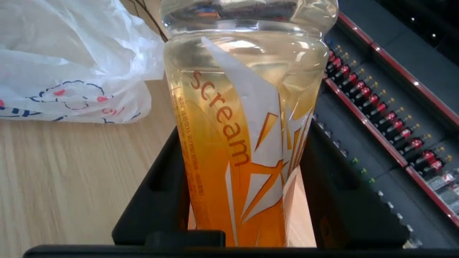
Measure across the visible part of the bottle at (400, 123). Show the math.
True span ≈ 19.1 cm
Edge pixels: (386, 137), (409, 115)
Span in pixels = √((409 − 386)² + (137 − 115)²) = 32 px
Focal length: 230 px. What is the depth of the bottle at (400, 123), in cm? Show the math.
Depth = focal length × true span ÷ span in pixels = 230 × 19.1 ÷ 32 = 137.3 cm
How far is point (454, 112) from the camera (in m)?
1.348
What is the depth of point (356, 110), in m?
1.622
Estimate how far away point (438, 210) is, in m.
1.427
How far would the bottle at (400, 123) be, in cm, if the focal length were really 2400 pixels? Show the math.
Depth = focal length × true span ÷ span in pixels = 2400 × 19.1 ÷ 32 = 1432.5 cm
